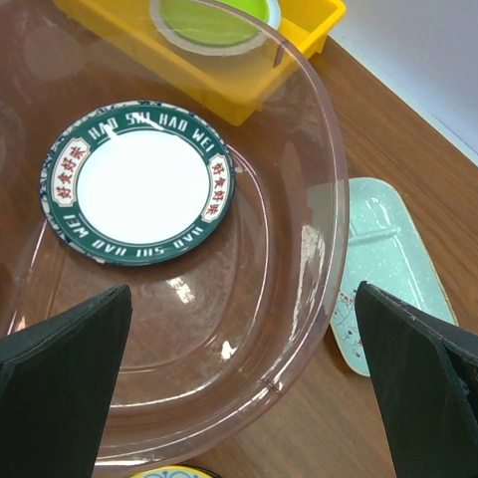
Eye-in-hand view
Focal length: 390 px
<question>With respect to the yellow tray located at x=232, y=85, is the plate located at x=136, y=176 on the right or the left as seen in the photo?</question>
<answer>left</answer>
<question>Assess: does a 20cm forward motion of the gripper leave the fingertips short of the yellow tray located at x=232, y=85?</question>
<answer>yes</answer>
